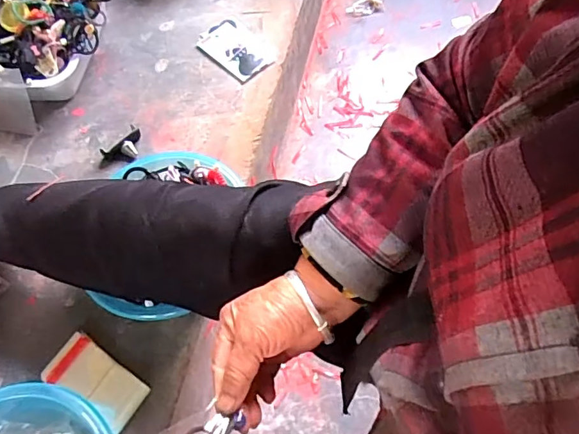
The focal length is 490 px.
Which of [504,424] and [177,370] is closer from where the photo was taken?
[504,424]

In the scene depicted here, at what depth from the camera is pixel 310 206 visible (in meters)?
0.408

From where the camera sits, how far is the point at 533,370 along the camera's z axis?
197mm

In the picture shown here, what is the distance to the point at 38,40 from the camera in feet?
2.399

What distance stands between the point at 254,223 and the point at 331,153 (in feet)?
1.751

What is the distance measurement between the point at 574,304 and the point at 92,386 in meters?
0.548

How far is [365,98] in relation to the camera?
40.65 inches

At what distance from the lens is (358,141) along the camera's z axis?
97.5cm

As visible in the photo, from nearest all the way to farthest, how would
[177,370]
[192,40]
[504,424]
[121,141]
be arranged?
[504,424] < [177,370] < [121,141] < [192,40]

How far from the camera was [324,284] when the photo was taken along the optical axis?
38.1 centimetres

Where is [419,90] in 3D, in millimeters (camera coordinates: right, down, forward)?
(102, -101, 382)

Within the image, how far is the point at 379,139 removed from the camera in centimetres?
40.0

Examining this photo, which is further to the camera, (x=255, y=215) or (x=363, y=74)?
(x=363, y=74)

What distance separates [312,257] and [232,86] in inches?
19.99

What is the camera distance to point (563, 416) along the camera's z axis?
0.191 meters

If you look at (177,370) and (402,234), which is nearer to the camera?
(402,234)

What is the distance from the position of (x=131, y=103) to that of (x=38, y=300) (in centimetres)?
34.7

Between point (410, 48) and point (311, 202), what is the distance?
831 mm

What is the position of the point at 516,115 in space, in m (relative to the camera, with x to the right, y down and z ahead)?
(0.106, -0.049, 0.230)

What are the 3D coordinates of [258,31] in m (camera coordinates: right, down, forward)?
(-0.058, -0.350, 0.875)

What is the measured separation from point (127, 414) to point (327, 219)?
0.361m

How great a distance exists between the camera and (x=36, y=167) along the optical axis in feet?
2.489

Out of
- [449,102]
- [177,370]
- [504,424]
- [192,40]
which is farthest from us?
[192,40]
